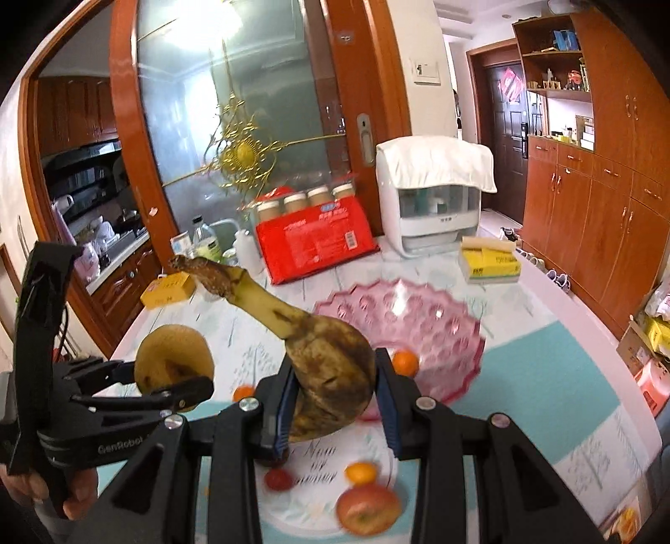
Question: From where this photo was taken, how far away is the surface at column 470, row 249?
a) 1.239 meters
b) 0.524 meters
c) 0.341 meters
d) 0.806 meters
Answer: b

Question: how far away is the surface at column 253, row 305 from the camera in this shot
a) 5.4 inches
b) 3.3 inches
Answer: b

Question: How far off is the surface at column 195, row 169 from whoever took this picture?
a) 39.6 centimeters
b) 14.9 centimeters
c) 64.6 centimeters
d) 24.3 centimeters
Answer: c

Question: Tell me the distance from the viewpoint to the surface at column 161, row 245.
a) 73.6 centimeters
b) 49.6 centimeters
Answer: a

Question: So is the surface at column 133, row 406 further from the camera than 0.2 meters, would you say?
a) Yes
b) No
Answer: b

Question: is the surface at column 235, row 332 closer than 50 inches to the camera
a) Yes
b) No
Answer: a

